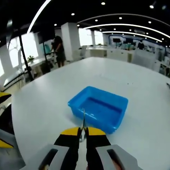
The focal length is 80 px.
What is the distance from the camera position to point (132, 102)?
271 millimetres

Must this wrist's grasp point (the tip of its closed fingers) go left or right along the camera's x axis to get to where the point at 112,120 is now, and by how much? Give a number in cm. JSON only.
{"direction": "right", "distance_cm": 9.1}

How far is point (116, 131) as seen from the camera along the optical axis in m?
0.180

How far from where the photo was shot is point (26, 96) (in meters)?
0.377

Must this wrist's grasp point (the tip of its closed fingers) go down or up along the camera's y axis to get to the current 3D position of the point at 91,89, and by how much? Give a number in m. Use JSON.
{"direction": "up", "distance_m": 0.052}

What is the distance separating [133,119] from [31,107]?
0.442 meters

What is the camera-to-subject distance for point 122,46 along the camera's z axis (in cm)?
367.4

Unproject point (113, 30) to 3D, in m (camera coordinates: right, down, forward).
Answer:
(2.052, -3.977, 4.100)

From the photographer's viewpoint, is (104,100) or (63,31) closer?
(104,100)

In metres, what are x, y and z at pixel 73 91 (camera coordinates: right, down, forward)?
(-0.056, 0.035, 0.374)

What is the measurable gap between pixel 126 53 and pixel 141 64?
931mm

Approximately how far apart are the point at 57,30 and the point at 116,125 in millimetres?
4659

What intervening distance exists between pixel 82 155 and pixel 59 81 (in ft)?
1.473

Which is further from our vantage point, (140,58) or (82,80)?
(140,58)

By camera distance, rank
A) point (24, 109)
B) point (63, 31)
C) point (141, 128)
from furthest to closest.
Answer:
1. point (63, 31)
2. point (24, 109)
3. point (141, 128)

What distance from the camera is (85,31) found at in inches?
150.88

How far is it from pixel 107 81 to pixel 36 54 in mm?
3839

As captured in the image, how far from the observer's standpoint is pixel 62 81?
484 mm

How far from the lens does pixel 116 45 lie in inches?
148.34

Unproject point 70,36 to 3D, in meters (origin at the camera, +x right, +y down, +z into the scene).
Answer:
(-0.661, -2.306, 2.941)

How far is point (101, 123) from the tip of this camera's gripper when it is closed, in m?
0.072

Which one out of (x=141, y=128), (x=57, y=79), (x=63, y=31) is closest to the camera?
(x=141, y=128)

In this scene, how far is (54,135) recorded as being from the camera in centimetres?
18.0

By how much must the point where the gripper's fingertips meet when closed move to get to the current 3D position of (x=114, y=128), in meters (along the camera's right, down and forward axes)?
(0.071, 0.030, 0.024)

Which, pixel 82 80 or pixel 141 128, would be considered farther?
pixel 82 80

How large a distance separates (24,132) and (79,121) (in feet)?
0.739

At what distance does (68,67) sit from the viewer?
0.737 meters
